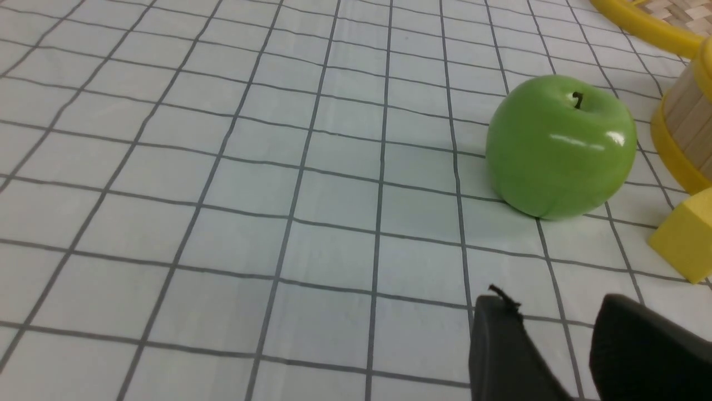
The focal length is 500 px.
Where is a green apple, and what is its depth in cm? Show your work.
Pixel: (562, 140)
Edge pixels: (491, 120), (625, 178)
Apparent span = √((625 − 491)² + (178 − 120)²) = 146 px
Physical span ≈ 7.8 cm
Distance = focal length × physical span / apparent span = 500 × 7.8 / 146 = 26.7 cm
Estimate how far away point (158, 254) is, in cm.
24.2
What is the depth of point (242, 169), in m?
0.29
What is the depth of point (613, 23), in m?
0.53
